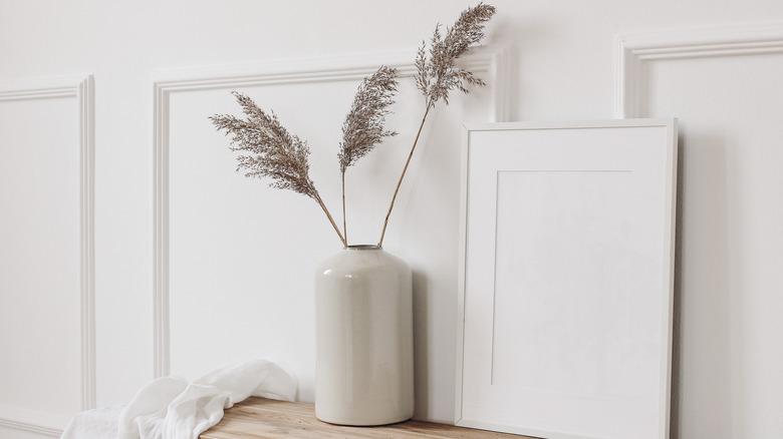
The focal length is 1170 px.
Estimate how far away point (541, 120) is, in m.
1.825
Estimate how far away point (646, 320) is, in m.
1.728
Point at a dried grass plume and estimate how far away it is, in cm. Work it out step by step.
Location: (367, 116)
Endpoints: (344, 171), (388, 67)
Size in the image = √((388 - 344)² + (171 - 67)²) = 113 px
Actual size ≈ 18.1 cm
Depth = focal length × actual size / size in the image = 1170 × 18.1 / 113 = 187.4 cm
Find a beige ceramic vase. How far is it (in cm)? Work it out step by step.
Location: (363, 338)
Endpoints: (363, 246), (363, 424)
Size in the image = 424 - 246 = 178 px
Actual size ≈ 28.3 cm
Depth = focal length × actual size / size in the image = 1170 × 28.3 / 178 = 186.0 cm
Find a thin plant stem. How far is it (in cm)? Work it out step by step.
Location: (404, 172)
Endpoints: (377, 246), (431, 100)
Size in the image = √((431 - 377)² + (246 - 100)²) = 156 px
Actual size ≈ 24.5 cm
Depth = focal length × actual size / size in the image = 1170 × 24.5 / 156 = 183.8 cm
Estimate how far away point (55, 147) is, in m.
2.274
